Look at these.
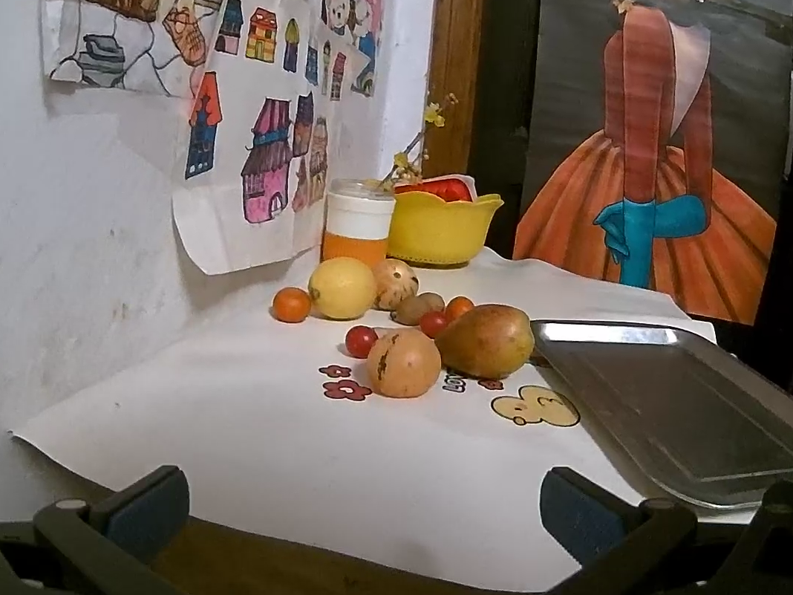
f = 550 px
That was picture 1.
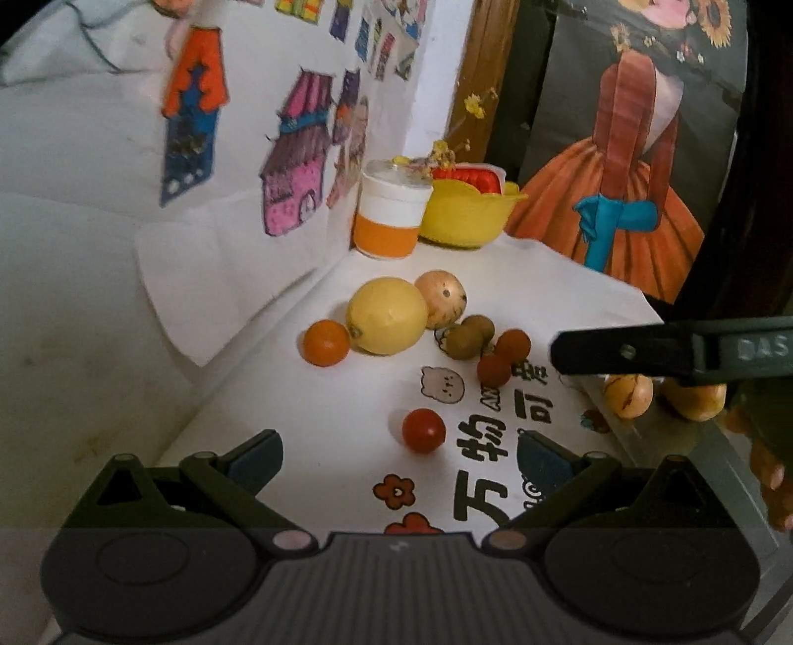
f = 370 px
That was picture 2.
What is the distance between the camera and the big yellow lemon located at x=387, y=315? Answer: 250 mm
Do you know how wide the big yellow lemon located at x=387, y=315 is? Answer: 61 mm
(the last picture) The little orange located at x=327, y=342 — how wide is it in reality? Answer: 35 mm
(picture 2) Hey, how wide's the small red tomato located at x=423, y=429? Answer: 25 mm
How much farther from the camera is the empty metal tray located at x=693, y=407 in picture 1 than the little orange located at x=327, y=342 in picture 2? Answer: 130 mm
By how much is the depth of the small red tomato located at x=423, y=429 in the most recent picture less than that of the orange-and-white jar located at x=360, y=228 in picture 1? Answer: 454 mm
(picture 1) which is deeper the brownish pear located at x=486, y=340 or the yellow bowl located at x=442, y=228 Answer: the yellow bowl
